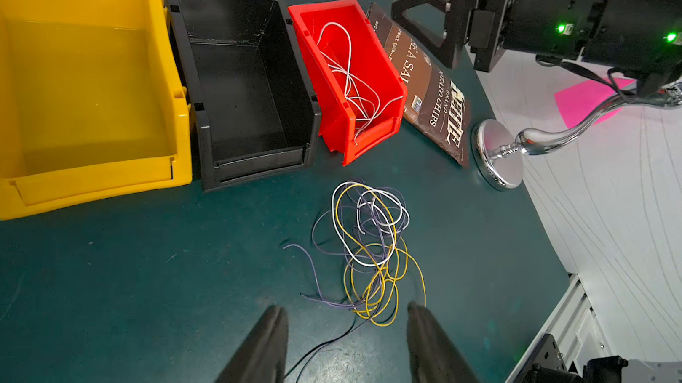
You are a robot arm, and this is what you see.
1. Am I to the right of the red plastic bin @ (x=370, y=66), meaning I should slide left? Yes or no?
No.
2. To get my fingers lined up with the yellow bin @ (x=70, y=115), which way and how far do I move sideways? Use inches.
9 in to the left, approximately.
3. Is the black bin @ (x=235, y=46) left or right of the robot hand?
Hmm, left.
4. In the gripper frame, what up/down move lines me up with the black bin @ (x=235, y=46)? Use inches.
Move 2 in up.
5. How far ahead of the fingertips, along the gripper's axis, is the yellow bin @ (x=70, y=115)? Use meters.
0.17 m more.
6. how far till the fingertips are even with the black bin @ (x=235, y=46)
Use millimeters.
About 311 mm along the axis.
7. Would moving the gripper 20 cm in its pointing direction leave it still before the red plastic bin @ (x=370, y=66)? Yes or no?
Yes.
